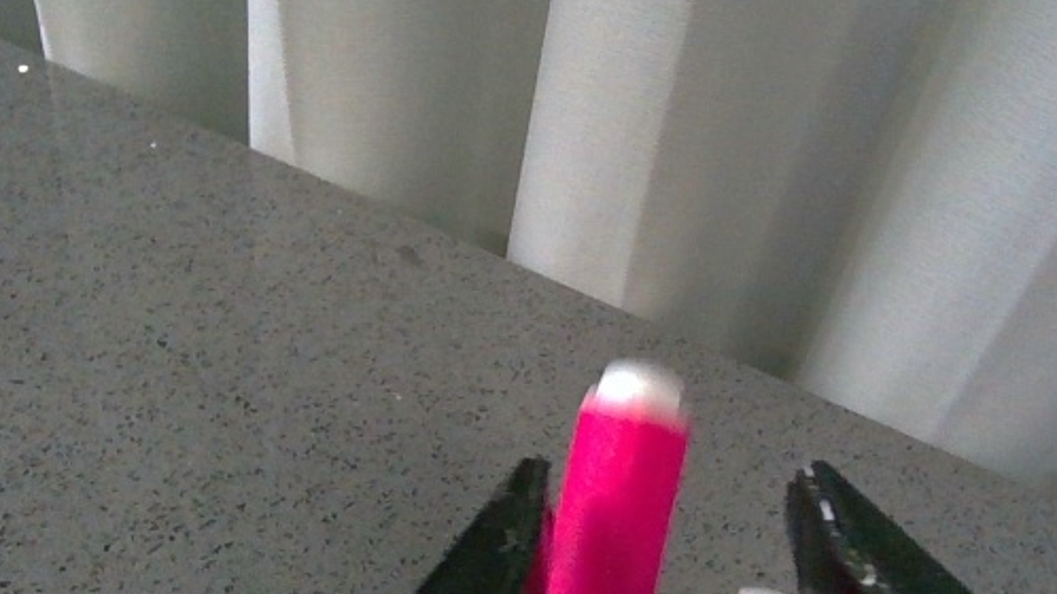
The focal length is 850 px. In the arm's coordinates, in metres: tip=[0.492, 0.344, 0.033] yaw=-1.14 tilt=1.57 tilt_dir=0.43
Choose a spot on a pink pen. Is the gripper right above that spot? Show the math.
Pink pen: pixel (601, 590)
Spot straight below the gripper: (643, 510)
Gap right in the image ≈ -0.003 m
Gap up in the image ≈ -0.004 m
Image right, in the arm's axes = (cos(yaw), sin(yaw)) = (cos(-1.14), sin(-1.14)) = (0.418, -0.909)
Image up, in the arm's axes = (-sin(yaw), cos(yaw)) = (0.909, 0.418)
Move = gap right * image right + gap up * image up = -0.003 * (0.418, -0.909) + (-0.004) * (0.909, 0.418) = (-0.005, 0.001) m
New position = tip + move = (0.492, 0.344) + (-0.005, 0.001) = (0.487, 0.345) m
Length of the move = sqrt((-0.005)^2 + 0.001^2) = 0.005 m
Lined up (within 0.02 m)? 0.005 < 0.02, so yes
